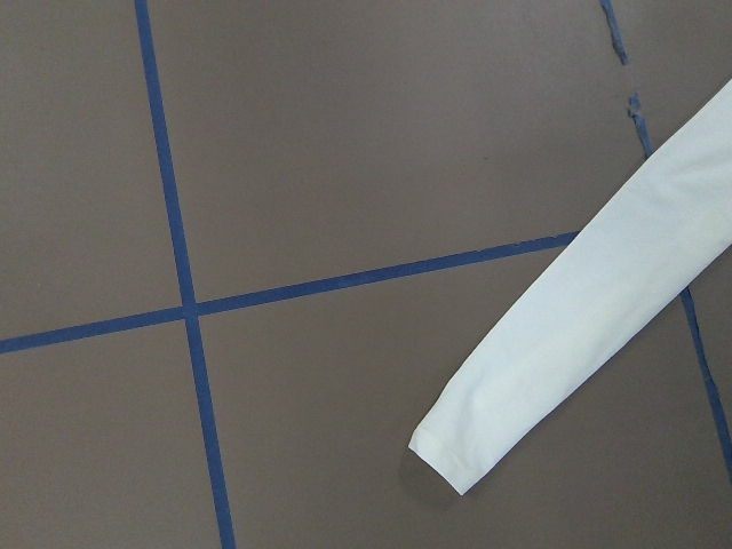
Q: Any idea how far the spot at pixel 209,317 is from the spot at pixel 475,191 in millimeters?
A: 236 millimeters
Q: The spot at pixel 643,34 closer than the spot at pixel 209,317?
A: no
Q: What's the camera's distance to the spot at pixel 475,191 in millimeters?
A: 441 millimeters
